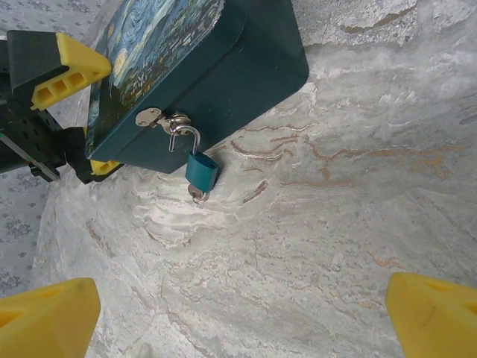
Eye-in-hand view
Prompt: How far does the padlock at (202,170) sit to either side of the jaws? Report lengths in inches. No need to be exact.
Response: left by 1

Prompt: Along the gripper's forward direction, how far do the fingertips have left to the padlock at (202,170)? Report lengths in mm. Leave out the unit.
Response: 124

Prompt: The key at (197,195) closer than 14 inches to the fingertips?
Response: yes

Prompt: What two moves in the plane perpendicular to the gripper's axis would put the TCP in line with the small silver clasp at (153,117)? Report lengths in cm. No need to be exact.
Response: left by 5, then up by 3

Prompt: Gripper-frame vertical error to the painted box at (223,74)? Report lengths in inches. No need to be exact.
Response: up by 2

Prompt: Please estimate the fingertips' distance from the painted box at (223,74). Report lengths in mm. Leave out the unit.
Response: 115

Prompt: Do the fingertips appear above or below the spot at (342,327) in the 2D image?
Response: above

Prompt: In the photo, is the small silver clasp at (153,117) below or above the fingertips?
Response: above

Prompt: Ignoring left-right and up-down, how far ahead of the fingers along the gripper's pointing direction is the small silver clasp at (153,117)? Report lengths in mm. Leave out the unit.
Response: 112

